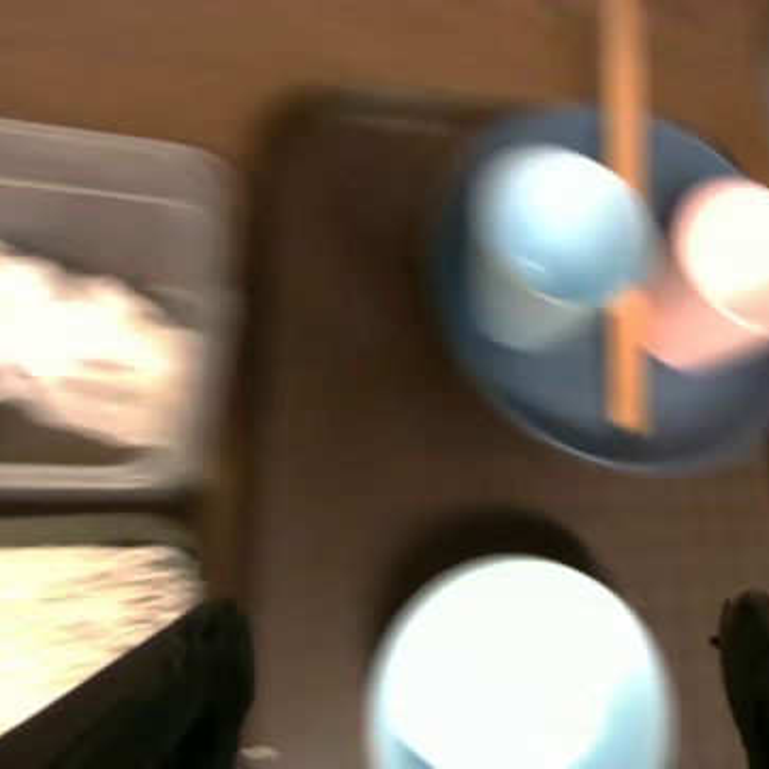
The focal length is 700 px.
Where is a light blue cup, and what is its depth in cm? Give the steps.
Position in the image: (565, 227)
Opposite edges: (565, 150), (565, 336)
Size in pixels = 336 − 150 = 186 px
Actual size ≈ 8.4 cm
Distance = focal length × actual size ÷ size in pixels = 700 × 8.4 ÷ 186 = 31.6 cm
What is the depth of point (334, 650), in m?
0.310
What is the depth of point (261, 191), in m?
0.370
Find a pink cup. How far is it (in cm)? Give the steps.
Position in the image: (748, 289)
Opposite edges: (705, 183), (755, 351)
Size in pixels = √((755 − 705)² + (351 − 183)²) = 175 px
Actual size ≈ 8.3 cm
Distance = focal length × actual size ÷ size in pixels = 700 × 8.3 ÷ 175 = 33.2 cm
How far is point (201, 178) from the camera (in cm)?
25.9
